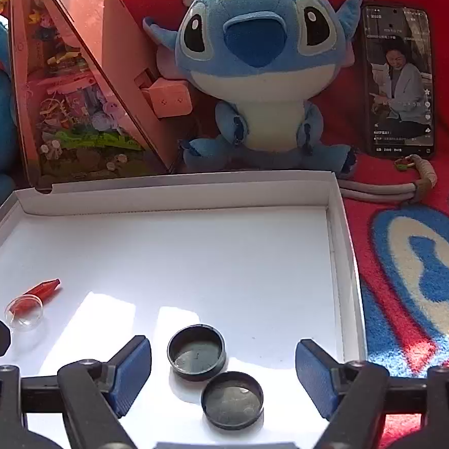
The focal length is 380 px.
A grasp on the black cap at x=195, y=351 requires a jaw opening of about 3 cm.
